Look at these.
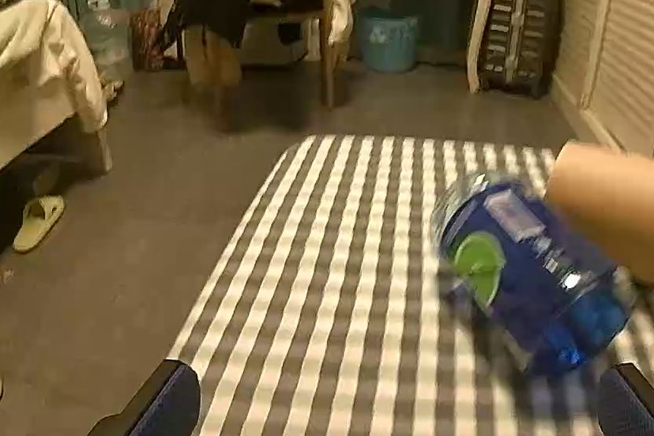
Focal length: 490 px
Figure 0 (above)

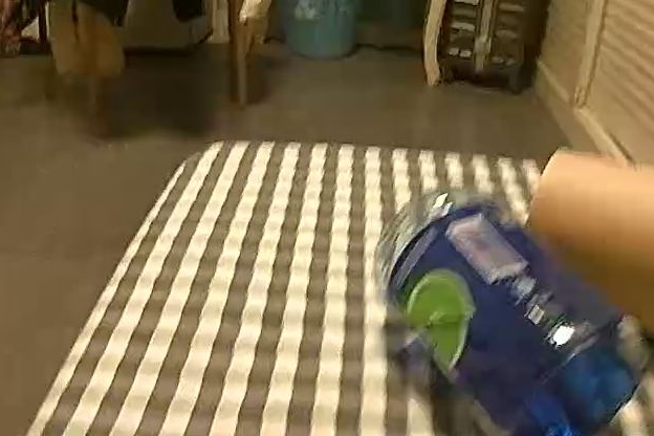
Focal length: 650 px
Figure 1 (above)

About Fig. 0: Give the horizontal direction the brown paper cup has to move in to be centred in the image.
Left.
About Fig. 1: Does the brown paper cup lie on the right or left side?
Right.
